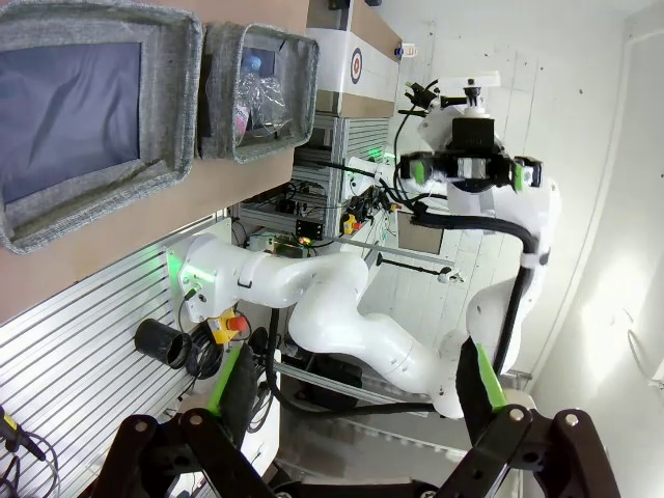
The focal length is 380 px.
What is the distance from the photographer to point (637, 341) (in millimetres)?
1748

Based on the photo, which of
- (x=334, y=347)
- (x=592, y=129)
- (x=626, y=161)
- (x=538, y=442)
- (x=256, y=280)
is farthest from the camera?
(x=592, y=129)

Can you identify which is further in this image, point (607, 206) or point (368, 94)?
point (607, 206)

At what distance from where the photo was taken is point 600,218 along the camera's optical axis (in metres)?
2.845

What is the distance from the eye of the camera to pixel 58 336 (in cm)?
50.6

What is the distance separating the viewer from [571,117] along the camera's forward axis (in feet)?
8.838

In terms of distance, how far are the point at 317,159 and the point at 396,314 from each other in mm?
2364

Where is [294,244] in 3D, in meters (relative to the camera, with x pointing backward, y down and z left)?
(-2.569, -0.069, 0.289)

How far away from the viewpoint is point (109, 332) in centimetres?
63.1

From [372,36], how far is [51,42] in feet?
6.013

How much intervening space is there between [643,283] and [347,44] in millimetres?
2267

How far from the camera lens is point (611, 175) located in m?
2.682

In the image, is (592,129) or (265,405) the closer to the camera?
(265,405)

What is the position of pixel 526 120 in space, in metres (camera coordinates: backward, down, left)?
(-2.860, -1.166, -1.659)

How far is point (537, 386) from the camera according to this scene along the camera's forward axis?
341.7 cm

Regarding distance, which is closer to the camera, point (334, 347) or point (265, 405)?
point (334, 347)

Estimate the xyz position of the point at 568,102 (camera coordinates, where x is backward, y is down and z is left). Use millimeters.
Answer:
(-2656, -1325, -2016)

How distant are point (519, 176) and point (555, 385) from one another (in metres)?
3.479

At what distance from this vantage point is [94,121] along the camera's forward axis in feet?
1.182

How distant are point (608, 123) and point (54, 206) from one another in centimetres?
367.7

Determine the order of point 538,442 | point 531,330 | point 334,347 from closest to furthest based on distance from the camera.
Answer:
point 538,442
point 334,347
point 531,330

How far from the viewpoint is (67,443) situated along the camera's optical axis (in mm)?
530

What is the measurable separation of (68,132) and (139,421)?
384 millimetres
